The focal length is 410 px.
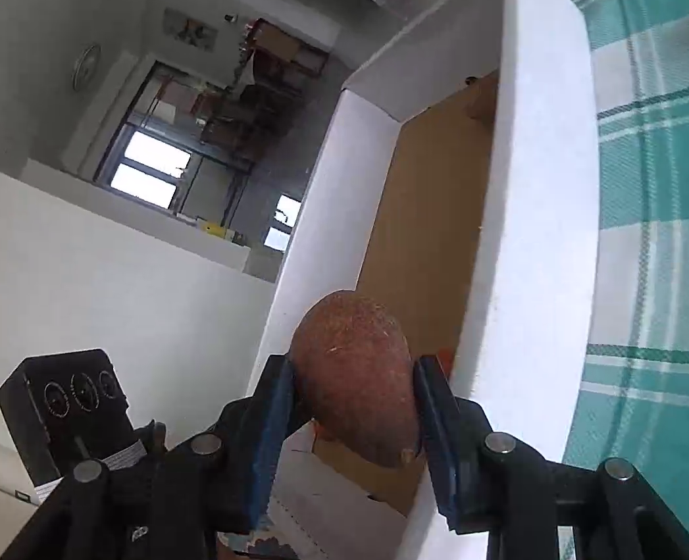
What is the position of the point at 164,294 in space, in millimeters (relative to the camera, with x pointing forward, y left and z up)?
(1930, 916, -80)

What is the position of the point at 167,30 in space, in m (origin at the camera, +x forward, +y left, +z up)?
(4.011, 2.232, 3.080)

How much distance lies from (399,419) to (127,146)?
5.558 metres

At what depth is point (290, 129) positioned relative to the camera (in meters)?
4.120

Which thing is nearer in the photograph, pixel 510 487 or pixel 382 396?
pixel 510 487

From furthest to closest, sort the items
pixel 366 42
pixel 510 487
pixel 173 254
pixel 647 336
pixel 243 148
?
1. pixel 243 148
2. pixel 366 42
3. pixel 173 254
4. pixel 647 336
5. pixel 510 487

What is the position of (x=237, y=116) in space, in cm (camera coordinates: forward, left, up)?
(446.3, 128.4, 194.0)

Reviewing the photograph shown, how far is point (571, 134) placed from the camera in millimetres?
223

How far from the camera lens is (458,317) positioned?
309 mm

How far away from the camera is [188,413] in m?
1.993

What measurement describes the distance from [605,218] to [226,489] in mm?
256

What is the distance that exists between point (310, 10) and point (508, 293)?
4.682 meters

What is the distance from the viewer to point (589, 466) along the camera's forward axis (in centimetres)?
17.6

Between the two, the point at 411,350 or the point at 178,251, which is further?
the point at 178,251

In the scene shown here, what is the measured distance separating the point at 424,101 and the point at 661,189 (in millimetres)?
331

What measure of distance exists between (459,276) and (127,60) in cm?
567.5

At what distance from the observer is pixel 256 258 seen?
10.651 feet

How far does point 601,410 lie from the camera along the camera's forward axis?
0.604ft

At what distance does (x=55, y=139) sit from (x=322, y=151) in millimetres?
4400

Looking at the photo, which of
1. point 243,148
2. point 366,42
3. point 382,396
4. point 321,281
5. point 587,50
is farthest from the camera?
point 243,148

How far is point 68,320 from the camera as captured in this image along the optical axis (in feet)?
5.470

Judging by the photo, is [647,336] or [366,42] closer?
[647,336]

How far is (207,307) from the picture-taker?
2.064 m
